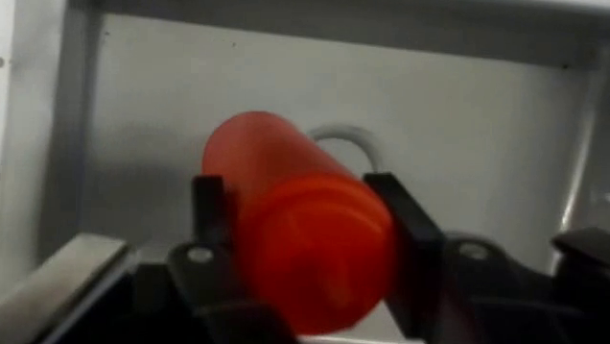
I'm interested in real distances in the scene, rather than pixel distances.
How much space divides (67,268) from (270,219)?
40 millimetres

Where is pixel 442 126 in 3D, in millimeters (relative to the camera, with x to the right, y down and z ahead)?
(55, -19, 302)

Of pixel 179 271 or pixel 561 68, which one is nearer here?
pixel 179 271

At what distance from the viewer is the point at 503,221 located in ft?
1.037

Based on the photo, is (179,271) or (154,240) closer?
(179,271)

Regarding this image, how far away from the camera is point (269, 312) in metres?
0.103

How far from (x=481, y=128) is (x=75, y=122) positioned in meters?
0.165

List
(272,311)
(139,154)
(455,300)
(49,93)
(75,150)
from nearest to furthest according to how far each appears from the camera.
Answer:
(272,311), (455,300), (49,93), (75,150), (139,154)

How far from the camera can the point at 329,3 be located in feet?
0.887

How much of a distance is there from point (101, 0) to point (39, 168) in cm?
7.3

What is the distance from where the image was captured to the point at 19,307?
10.5 cm

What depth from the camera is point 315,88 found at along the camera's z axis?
285 millimetres

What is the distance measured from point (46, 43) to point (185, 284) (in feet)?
0.382

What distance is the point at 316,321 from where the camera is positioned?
0.138 m

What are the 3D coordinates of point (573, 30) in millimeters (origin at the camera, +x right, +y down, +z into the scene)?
(101, -55, 290)

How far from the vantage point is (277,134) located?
18.8 cm

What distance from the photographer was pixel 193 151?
0.908 feet

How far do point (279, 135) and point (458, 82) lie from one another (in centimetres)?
13.5

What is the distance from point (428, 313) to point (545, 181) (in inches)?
7.45

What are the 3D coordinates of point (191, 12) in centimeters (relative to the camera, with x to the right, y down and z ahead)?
(-4.3, -6.1, 26.3)

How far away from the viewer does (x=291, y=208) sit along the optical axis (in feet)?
0.449

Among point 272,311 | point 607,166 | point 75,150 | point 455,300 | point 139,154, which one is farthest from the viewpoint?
point 607,166

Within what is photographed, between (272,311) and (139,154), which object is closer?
(272,311)
